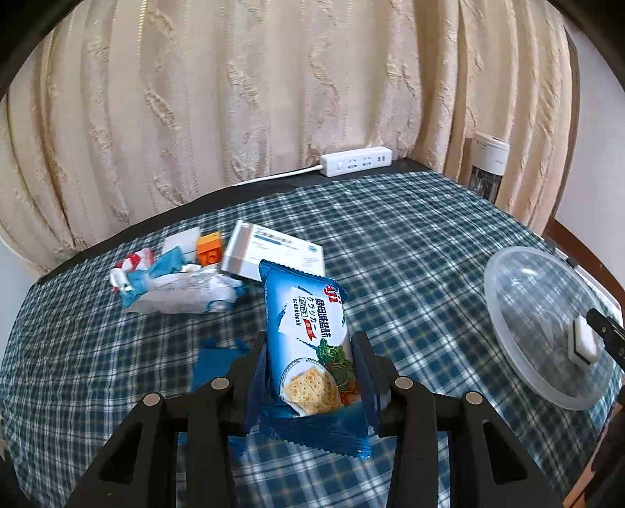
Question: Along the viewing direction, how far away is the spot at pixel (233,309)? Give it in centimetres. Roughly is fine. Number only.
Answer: 24

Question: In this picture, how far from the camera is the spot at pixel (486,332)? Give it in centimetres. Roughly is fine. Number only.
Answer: 19

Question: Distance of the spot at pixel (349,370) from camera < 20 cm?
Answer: Yes.

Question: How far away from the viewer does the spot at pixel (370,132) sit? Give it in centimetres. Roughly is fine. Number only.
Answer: 48

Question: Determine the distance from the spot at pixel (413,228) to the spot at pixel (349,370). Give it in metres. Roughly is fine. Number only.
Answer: 0.28

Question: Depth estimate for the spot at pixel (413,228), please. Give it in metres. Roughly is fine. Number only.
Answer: 0.32

